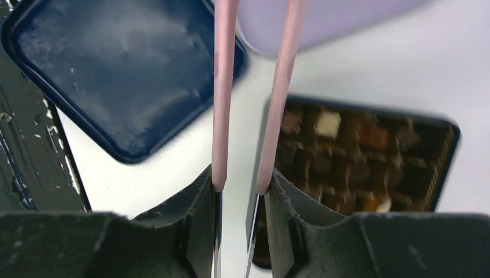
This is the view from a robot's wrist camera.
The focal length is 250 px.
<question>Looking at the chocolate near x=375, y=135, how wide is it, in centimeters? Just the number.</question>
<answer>3.0</answer>
